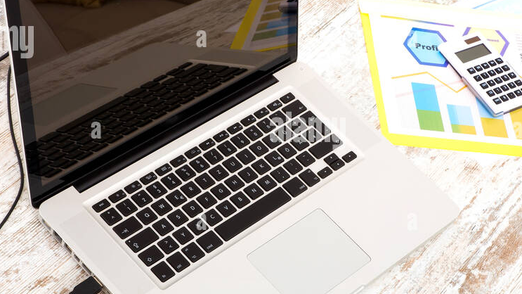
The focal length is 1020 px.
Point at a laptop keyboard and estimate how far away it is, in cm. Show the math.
Position in the image: (222, 186)
Edge pixels: (121, 240), (329, 129)
Size in pixels = sqrt((329 - 121)^2 + (240 - 129)^2) = 236 px
Actual size: about 21.4 cm
Depth = focal length * actual size / size in pixels = 1020 * 21.4 / 236 = 92.5 cm
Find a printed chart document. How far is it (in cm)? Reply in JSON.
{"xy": [460, 114], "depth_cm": 105.4}
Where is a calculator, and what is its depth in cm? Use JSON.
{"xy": [487, 76], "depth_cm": 107.3}
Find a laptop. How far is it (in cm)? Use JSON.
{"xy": [204, 132], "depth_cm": 95.5}
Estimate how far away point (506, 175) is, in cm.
102.3
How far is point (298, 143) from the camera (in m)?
0.97
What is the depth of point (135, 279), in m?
0.88
